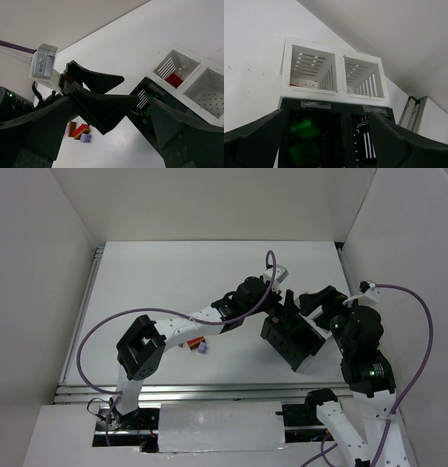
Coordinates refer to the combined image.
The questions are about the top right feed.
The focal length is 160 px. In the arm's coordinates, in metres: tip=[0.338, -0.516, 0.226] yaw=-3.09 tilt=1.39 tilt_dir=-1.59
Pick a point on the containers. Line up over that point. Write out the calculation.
Containers: pixel (339, 75)
Spot straight below the gripper: (291, 149)
Error right in the picture ≈ 0.045 m
Error up in the picture ≈ 0.100 m
Picture right, in the arm's axes = (cos(yaw), sin(yaw)) = (cos(-3.09), sin(-3.09)) = (-0.999, -0.052)
Picture up, in the arm's axes = (-sin(yaw), cos(yaw)) = (0.052, -0.999)
Move = error right × picture right + error up × picture up = 0.045 × (-0.999, -0.052) + 0.100 × (0.052, -0.999) = (-0.040, -0.102) m
Target = tip + move = (0.338, -0.516) + (-0.040, -0.102) = (0.298, -0.618) m
Distance to move = √((-0.040)² + (-0.102)²) = 0.110 m
Lined up before the move (within 0.02 m)? 0.110 ≥ 0.02, so no
